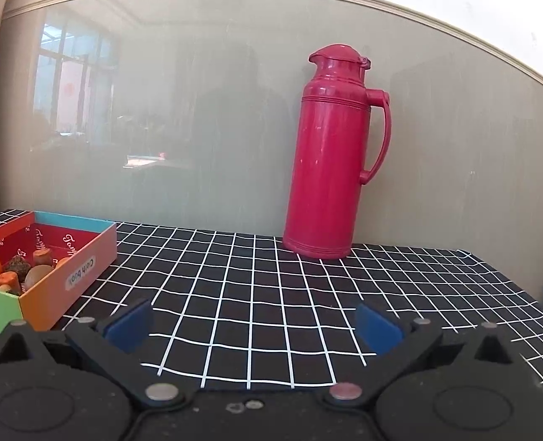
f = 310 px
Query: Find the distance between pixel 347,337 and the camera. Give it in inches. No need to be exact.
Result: That's 13 inches.
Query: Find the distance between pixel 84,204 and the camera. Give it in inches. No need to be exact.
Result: That's 24 inches.
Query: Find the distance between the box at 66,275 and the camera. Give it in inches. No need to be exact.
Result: That's 11 inches.
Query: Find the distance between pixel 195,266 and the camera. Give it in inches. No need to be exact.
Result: That's 18 inches.
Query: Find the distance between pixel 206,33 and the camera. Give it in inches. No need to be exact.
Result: That's 21 inches.
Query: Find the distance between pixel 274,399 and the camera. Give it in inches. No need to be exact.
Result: That's 2 inches.
